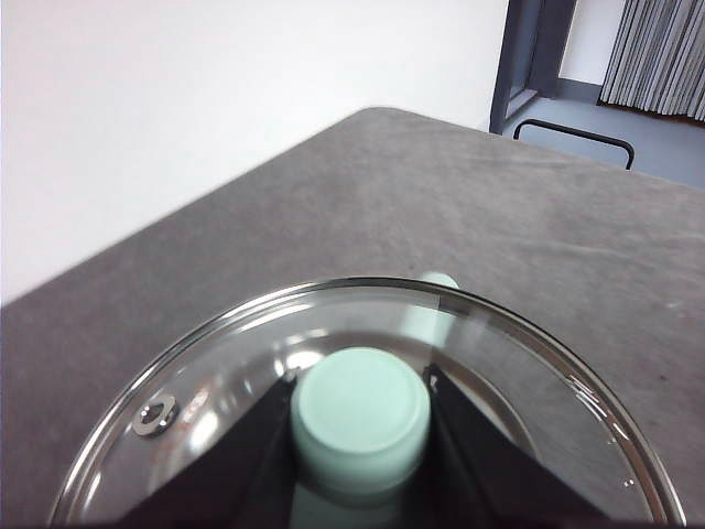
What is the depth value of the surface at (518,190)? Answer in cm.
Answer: 65.9 cm.
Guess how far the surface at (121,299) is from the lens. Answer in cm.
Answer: 48.3 cm.
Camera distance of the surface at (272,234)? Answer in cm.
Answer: 57.2 cm.
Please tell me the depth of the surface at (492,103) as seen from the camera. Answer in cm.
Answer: 142.5 cm.
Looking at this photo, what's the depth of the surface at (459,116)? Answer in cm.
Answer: 123.9 cm.
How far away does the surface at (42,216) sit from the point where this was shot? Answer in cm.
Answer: 48.3 cm.
